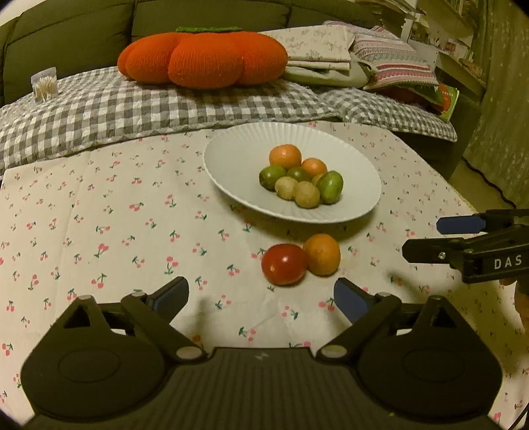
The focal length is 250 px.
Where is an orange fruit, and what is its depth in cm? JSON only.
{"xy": [321, 254], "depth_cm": 20.0}
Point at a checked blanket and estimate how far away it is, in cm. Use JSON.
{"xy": [132, 109], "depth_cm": 33.3}
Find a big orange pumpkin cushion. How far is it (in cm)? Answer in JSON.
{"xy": [201, 56], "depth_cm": 32.4}
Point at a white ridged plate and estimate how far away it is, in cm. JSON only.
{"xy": [238, 165], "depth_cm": 28.9}
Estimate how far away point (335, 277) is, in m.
0.215
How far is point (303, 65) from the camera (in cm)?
55.3
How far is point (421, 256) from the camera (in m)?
0.152
